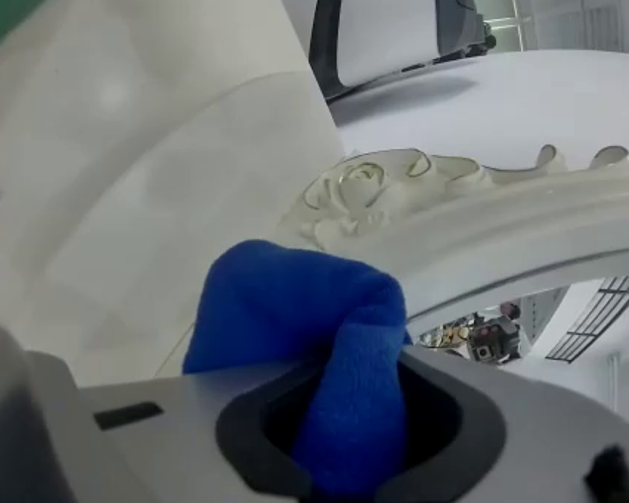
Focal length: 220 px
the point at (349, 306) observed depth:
3.8 inches
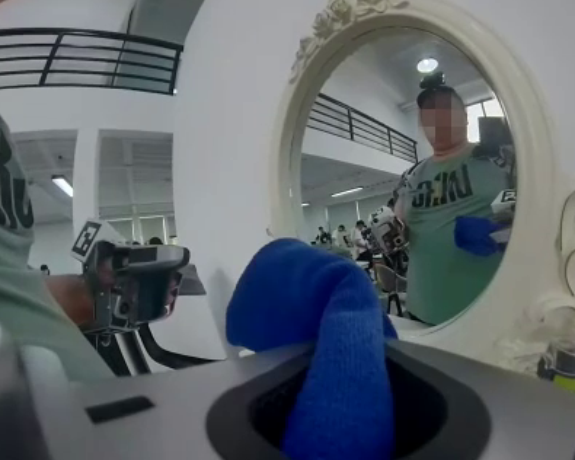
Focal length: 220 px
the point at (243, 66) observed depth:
29.5 inches
